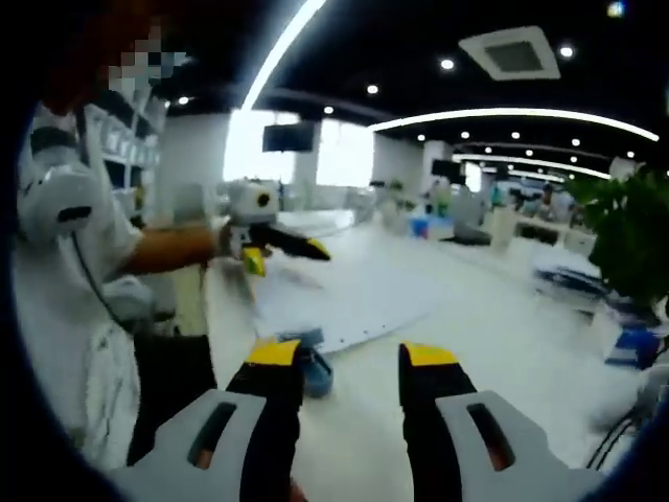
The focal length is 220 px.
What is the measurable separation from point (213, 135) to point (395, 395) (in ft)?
16.090

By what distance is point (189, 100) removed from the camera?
9.756ft

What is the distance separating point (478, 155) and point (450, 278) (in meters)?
5.879

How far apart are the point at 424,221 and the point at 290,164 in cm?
433.2

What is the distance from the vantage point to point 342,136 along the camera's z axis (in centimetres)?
484.6

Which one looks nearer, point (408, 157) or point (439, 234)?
point (439, 234)

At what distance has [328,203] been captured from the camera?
15.972 feet

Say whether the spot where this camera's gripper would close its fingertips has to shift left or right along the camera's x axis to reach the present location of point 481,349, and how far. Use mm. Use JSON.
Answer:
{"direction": "right", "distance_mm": 132}

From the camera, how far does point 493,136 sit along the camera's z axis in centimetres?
395.1

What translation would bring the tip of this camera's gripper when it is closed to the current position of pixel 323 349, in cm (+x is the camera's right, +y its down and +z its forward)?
(-3.4, 4.8, 7.0)

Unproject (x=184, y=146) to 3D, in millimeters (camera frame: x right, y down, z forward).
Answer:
(-3247, -1927, 3241)

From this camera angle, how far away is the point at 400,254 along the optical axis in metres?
0.512

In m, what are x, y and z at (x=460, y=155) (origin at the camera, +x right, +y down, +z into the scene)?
(2.937, -2.284, 4.901)

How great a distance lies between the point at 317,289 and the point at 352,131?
212.51 inches

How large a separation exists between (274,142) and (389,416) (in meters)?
2.494

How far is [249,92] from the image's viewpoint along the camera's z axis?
291.8 cm

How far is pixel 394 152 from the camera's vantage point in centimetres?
545.4

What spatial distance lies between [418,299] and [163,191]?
15.918ft

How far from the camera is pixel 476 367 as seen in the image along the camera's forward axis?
16.1 centimetres

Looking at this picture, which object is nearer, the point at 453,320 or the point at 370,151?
the point at 453,320

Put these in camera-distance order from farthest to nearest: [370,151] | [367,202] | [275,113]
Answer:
[370,151] > [275,113] > [367,202]

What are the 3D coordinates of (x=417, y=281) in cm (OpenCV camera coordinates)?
(12.1, 6.6, 36.4)

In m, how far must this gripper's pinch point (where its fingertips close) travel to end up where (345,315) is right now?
0.138

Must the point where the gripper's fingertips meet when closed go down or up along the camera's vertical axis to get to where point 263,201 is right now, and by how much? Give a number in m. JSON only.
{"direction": "up", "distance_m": 0.121}

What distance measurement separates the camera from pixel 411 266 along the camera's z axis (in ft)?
1.448

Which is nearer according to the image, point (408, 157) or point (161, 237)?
point (161, 237)

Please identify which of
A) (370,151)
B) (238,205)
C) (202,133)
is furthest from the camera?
(370,151)
